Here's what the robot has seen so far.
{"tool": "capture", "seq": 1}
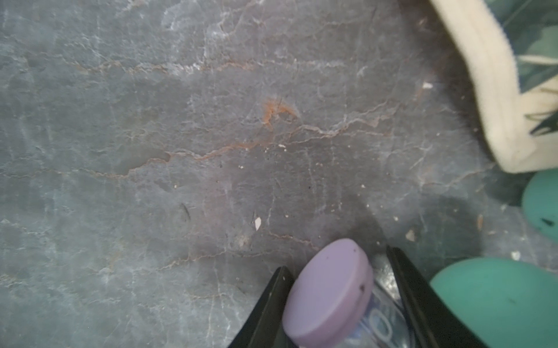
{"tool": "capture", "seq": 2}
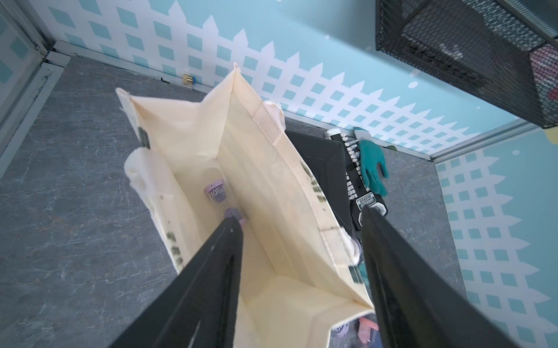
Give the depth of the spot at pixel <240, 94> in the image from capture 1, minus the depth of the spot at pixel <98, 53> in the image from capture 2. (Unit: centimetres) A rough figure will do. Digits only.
-32
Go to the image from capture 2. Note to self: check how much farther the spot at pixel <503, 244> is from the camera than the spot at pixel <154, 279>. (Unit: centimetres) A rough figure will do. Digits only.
25
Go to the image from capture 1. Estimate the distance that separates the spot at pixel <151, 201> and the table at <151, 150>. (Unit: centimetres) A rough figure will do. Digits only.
2
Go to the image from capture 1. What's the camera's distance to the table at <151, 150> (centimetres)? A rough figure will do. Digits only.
9
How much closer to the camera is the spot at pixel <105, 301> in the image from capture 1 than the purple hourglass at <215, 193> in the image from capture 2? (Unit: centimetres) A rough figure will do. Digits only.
28
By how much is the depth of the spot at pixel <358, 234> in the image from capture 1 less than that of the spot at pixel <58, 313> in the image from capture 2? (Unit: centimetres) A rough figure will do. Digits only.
17
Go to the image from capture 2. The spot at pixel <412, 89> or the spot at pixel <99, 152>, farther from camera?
spot at pixel <412, 89>
